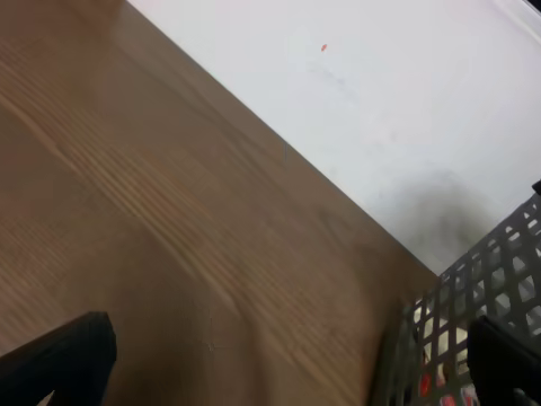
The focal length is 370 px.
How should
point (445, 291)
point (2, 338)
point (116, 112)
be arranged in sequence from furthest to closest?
point (116, 112), point (445, 291), point (2, 338)

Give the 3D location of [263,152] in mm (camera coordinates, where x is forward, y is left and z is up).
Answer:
(598, 11, 82)

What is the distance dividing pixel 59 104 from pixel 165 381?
1.074 ft

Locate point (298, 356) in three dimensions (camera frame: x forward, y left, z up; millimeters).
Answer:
(380, -29, -161)

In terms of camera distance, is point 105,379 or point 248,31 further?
point 248,31

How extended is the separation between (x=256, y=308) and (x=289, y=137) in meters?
0.36

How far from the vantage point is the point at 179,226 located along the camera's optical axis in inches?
16.12

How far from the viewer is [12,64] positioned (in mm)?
430

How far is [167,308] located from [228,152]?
0.883 ft

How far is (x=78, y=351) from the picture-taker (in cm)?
8.3

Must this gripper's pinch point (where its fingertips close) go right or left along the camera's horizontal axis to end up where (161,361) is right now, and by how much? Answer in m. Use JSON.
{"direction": "left", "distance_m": 0.094}

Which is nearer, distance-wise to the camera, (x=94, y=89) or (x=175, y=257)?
(x=175, y=257)

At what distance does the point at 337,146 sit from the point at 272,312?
33.8 centimetres

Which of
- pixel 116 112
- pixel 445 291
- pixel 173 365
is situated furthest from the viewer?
pixel 116 112

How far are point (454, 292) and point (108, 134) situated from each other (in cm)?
43.2

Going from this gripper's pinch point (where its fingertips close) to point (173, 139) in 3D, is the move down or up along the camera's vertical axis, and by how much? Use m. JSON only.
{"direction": "up", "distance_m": 0.119}

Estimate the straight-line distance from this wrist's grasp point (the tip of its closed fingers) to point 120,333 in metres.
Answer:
0.26

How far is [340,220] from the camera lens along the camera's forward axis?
0.59m

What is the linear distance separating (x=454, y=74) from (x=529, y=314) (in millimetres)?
373

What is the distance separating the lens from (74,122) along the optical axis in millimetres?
424

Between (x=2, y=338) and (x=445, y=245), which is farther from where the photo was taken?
(x=445, y=245)

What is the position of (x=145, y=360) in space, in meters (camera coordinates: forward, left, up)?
(0.302, 0.101, -0.128)

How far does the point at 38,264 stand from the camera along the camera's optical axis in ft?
1.01

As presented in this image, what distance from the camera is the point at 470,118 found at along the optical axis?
52.7 centimetres

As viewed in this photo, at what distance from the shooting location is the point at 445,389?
11.72 inches

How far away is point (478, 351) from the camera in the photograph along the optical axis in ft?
0.28

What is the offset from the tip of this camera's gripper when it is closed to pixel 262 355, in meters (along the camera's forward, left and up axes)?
(0.264, 0.012, -0.116)
